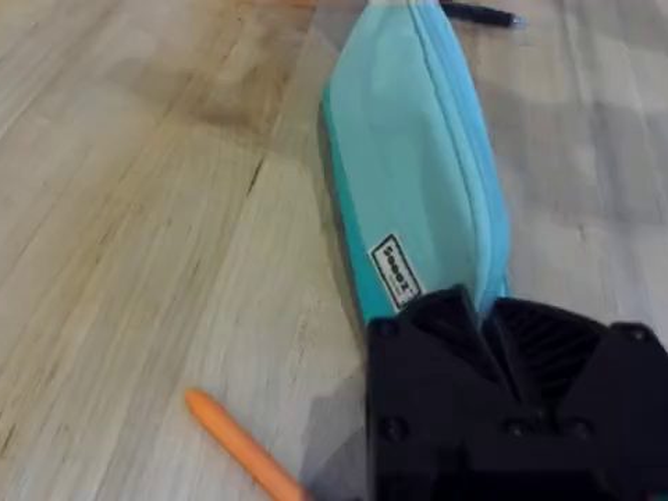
[request] how far away is the surface at (511, 149) from the camera in this shot
(Unit: centimeters)
[reply] 35.8 cm
[request] Give the depth of the surface at (281, 155) relative to the camera. (Unit: centimeters)
[reply] 32.0 cm
[request] How far away from the viewer does the surface at (213, 356) sit in centimeters?
[reply] 24.2 cm
[request] Give me the range from the camera to the surface at (43, 117). (Unit: centimeters)
[reply] 30.8 cm
[request] How much is the distance from the surface at (401, 127) to the surface at (43, 117) in centimeters?
[reply] 21.7 cm
[request] Report the depth value at the surface at (401, 127). (Unit: centimeters)
[reply] 22.7 cm
[request] In terms of distance from the camera, does the surface at (631, 382) exceed the surface at (324, 475)?
[reply] no
